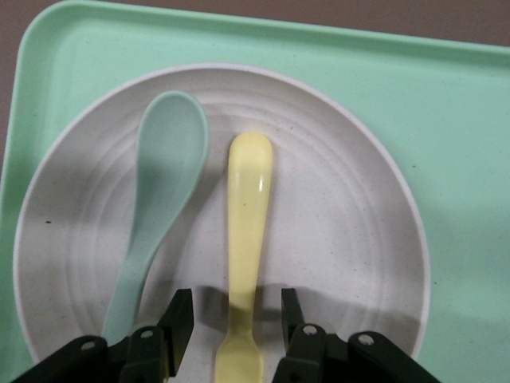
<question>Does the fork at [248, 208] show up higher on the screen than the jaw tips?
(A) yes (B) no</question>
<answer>(A)</answer>
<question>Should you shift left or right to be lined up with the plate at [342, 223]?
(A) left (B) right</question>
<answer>(B)</answer>
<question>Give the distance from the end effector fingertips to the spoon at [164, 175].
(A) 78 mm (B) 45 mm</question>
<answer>(A)</answer>
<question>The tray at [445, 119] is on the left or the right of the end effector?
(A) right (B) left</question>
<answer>(A)</answer>
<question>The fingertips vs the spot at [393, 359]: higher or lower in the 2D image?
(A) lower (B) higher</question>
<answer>(B)</answer>
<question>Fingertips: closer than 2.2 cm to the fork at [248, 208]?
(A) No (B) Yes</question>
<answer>(A)</answer>
